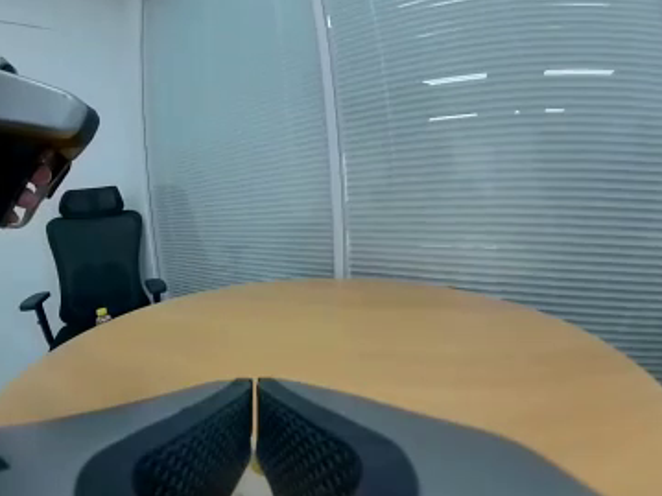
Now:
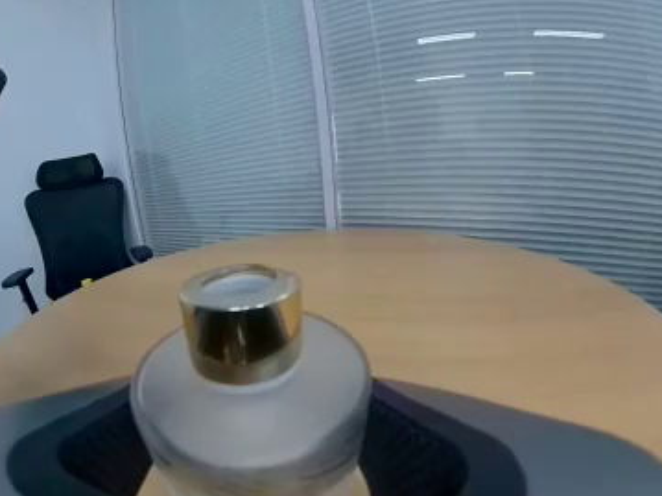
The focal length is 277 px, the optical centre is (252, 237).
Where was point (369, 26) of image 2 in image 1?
[380, 70]
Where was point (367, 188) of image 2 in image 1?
[379, 228]
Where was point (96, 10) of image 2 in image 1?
[118, 44]
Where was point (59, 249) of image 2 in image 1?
[76, 276]
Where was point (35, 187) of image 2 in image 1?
[58, 214]
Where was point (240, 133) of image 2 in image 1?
[256, 171]
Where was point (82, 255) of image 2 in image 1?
[97, 283]
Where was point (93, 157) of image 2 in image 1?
[114, 189]
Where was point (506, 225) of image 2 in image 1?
[515, 264]
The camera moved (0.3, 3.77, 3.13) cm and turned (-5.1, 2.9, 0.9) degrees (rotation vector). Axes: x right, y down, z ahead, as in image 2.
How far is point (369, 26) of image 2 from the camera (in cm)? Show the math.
Same point in image 1: (380, 70)
Lens distortion: too large to triangulate
Depth ≈ 62.7 cm
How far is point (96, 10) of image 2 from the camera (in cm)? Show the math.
Same point in image 1: (118, 44)
Lens distortion: too large to triangulate
Depth ≈ 126.2 cm
